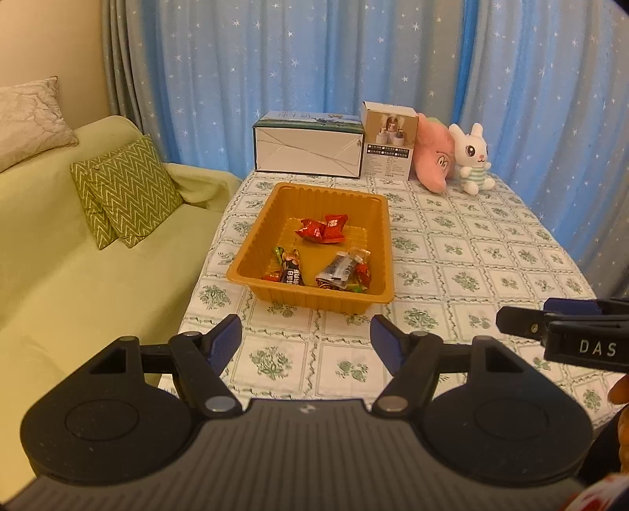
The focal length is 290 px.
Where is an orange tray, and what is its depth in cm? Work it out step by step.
Pixel: (251, 251)
Edge pixels: (245, 238), (391, 258)
Span in pixels = sqrt((391 - 245)**2 + (258 - 238)**2) = 147 px
Physical span ~ 21.2 cm
Distance from the camera = focal length * physical span / span in pixels = 290 * 21.2 / 147 = 41.8 cm
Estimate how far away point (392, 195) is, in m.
0.67
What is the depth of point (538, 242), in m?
0.55
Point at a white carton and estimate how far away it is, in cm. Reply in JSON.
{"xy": [308, 146], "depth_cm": 69.3}
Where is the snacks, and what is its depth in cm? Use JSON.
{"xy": [339, 269], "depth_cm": 42.1}
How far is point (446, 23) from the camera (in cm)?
59.7
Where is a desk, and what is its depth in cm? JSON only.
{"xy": [491, 251], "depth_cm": 52.0}
